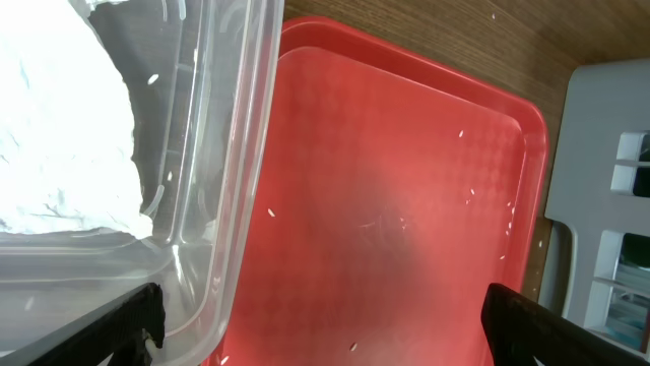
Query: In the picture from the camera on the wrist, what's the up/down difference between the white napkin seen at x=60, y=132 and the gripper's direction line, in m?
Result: up: 0.030
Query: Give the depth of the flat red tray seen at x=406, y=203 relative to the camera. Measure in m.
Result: 0.264
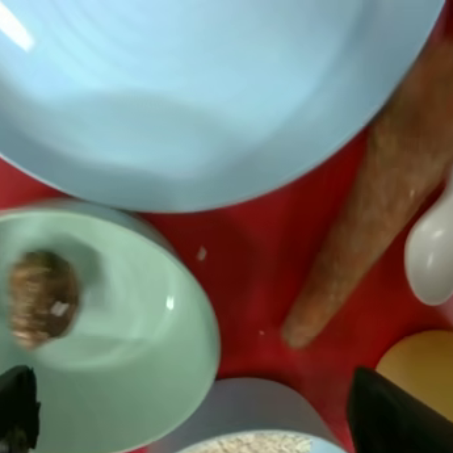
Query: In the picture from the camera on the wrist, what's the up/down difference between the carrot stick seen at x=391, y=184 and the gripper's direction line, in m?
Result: up: 0.021
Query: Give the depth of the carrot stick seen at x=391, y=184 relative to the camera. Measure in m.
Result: 0.156
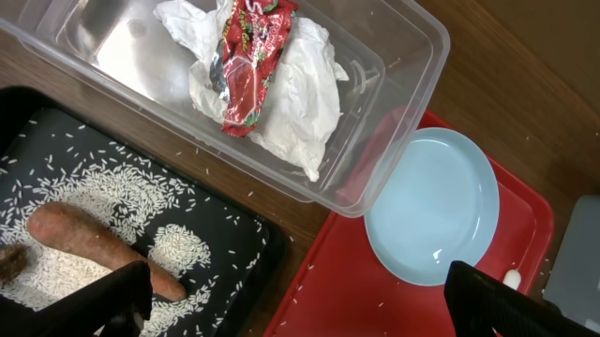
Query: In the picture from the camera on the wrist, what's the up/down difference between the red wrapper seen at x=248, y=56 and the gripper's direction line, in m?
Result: up: 0.043
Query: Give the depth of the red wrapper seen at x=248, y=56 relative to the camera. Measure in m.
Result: 0.277
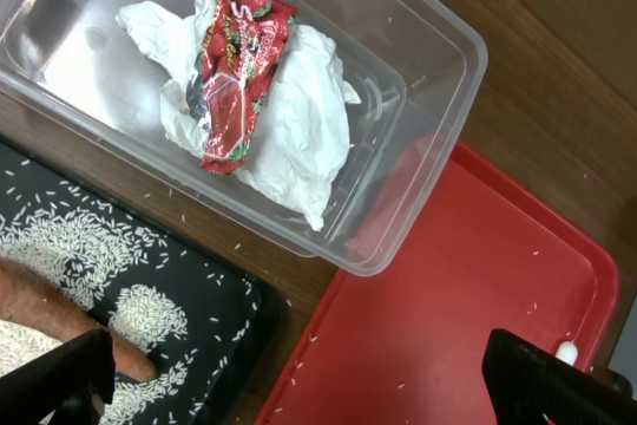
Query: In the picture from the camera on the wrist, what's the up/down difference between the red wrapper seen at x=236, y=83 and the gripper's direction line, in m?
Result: up: 0.035
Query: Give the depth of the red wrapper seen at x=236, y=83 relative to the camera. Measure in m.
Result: 0.278
